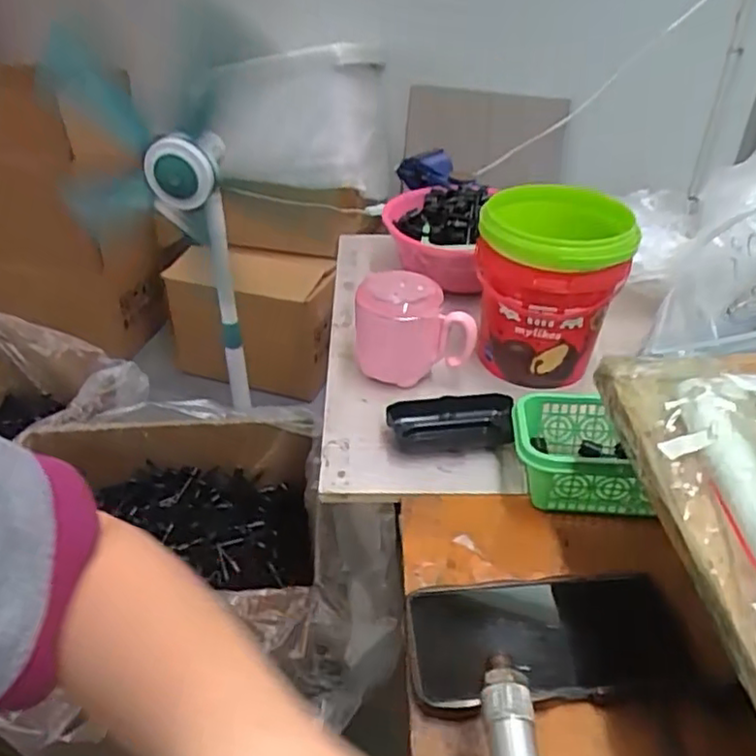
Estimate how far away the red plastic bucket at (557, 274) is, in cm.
61.7
